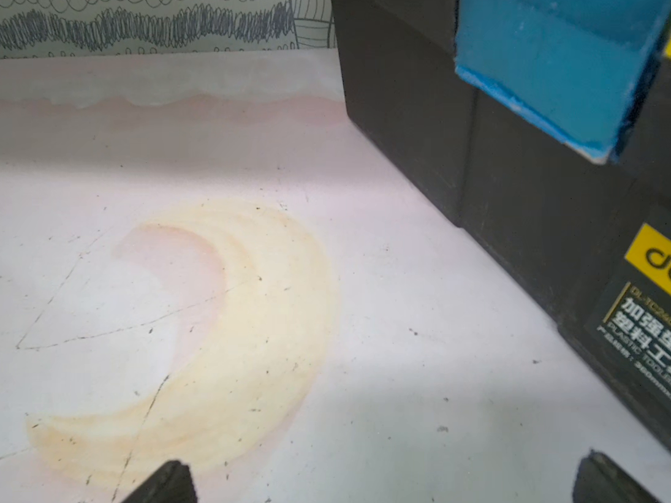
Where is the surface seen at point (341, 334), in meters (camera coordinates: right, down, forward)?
(0.004, 0.036, 0.196)

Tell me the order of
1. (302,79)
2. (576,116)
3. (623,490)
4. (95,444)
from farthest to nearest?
1. (302,79)
2. (95,444)
3. (576,116)
4. (623,490)

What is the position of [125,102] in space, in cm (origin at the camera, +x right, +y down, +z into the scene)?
(-16.7, -11.3, 35.1)

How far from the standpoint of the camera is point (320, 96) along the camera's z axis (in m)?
0.327

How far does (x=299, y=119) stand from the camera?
12.22 inches

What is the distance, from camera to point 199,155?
29.6 centimetres

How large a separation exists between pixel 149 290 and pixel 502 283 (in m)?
0.183

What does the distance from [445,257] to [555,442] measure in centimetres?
9.4

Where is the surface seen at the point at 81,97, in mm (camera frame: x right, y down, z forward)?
(-208, -120, 365)

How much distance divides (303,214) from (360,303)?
6.9 centimetres

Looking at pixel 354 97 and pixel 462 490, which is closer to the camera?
pixel 462 490

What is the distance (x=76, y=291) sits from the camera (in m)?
0.235

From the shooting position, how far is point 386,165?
26.5cm

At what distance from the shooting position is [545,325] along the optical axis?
0.182 meters

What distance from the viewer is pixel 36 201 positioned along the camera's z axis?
0.937 ft

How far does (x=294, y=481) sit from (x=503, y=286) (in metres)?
0.124

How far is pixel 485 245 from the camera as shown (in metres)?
0.203

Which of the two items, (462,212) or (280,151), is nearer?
(462,212)

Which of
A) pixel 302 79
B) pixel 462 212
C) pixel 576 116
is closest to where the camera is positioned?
pixel 576 116

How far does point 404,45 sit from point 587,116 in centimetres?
10.3

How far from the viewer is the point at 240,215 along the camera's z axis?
0.831 ft

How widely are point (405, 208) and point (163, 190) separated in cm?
15.6
